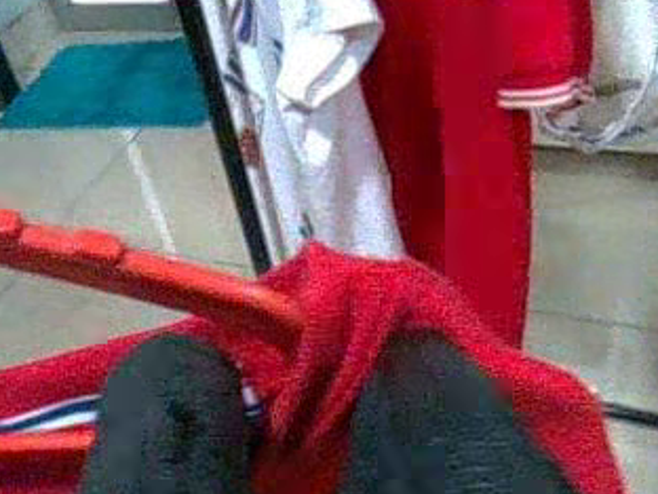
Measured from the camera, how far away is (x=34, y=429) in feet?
0.37

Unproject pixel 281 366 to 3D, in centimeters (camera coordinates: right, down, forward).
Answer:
(-0.5, 1.2, 8.7)

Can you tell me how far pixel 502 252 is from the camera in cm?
67.4

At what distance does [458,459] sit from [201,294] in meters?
0.03

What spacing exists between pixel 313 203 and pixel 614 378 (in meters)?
0.56

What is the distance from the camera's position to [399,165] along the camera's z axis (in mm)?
769

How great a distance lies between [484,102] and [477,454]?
0.55 meters

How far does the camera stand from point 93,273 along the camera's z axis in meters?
0.08

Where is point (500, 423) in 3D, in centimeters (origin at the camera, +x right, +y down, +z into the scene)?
(1.4, 1.5, 7.2)

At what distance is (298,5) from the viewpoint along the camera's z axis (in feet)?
1.91

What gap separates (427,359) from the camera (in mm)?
78

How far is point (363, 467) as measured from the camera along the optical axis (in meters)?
0.07

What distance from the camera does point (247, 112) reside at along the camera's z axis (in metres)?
0.83

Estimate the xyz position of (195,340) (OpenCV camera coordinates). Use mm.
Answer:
(-13, 9, 81)

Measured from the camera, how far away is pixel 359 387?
0.265ft

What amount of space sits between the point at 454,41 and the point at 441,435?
545mm
